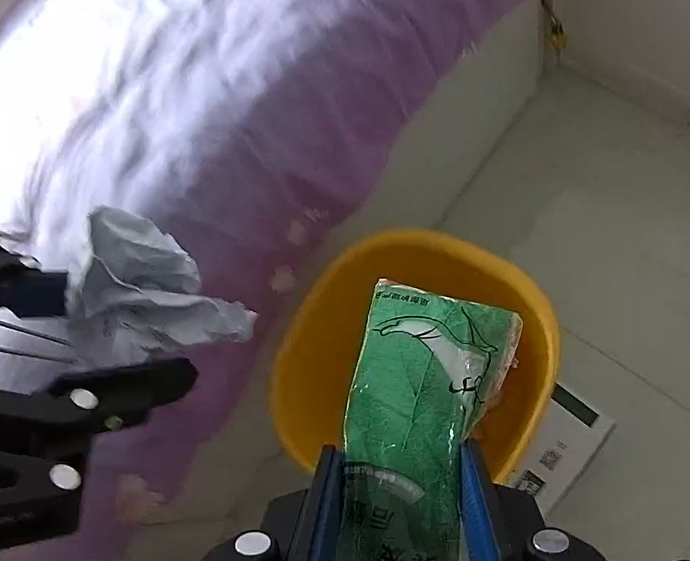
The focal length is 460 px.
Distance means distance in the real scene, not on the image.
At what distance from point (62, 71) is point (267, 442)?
0.743 m

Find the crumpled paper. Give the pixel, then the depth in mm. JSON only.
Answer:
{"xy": [143, 289], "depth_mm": 137}

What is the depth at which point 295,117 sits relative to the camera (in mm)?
367

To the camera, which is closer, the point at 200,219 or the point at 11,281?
the point at 11,281

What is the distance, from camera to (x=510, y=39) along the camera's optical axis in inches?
25.81

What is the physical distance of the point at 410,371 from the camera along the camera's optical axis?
12.0 centimetres

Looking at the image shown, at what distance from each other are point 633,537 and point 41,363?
2.571 feet

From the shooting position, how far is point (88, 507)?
33.6cm

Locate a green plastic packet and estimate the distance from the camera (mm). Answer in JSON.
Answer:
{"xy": [431, 402], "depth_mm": 114}

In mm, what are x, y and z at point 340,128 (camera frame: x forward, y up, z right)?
(392, 134, -6)

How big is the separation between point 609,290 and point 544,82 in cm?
48.6

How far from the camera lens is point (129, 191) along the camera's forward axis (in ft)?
1.201

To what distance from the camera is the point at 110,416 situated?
0.110 meters

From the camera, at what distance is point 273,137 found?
1.190 feet

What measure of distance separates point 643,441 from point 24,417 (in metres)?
0.734

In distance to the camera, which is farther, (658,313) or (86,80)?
(658,313)

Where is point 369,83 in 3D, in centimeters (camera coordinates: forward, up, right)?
(39.3, 17.9, 1.8)

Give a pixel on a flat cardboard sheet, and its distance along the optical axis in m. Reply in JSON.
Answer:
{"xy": [564, 447], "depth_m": 0.484}

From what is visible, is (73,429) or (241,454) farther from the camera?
(241,454)

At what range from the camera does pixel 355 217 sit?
0.587 meters
